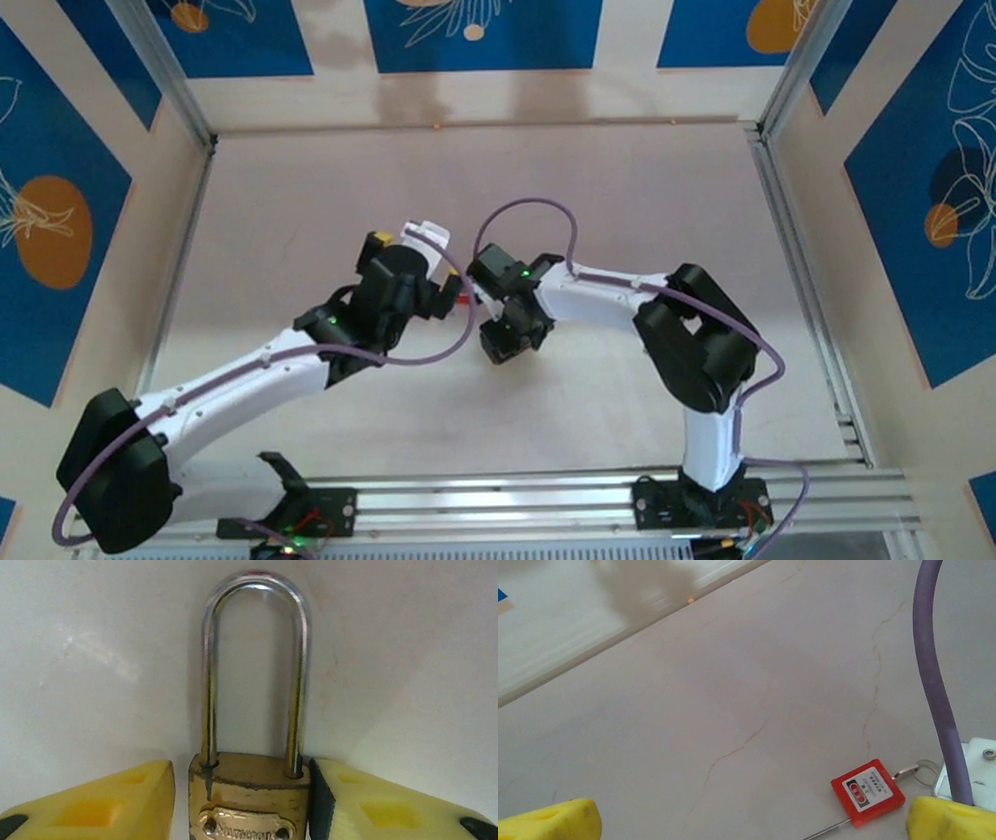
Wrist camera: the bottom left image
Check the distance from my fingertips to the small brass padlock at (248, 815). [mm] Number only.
13
